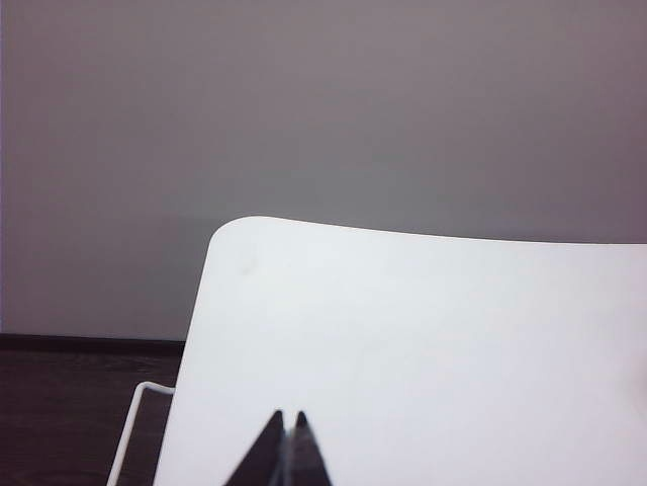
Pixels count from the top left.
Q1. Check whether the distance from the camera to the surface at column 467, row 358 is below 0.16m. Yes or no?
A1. no

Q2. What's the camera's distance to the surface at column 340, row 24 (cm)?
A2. 66.9cm

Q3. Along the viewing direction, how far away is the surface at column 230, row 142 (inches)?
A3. 30.9in

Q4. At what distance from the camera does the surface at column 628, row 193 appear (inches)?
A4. 34.2in

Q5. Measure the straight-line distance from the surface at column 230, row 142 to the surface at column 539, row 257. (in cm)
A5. 53.1cm

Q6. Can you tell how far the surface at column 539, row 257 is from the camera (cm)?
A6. 47.4cm

